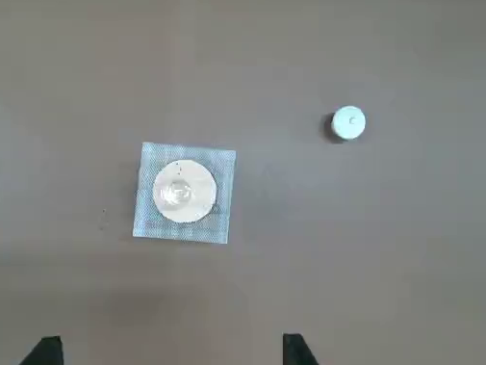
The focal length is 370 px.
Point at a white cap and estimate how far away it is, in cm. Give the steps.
Location: (347, 120)
Opposite edges: (336, 134), (360, 110)
Size in the image = √((360 − 336)² + (134 − 110)²) = 34 px
True size ≈ 5.2 cm
Distance from the camera = focal length × true size ÷ size in the image = 370 × 5.2 ÷ 34 = 56.6 cm
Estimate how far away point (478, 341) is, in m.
0.62
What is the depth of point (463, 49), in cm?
61.6
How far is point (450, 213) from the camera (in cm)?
61.8
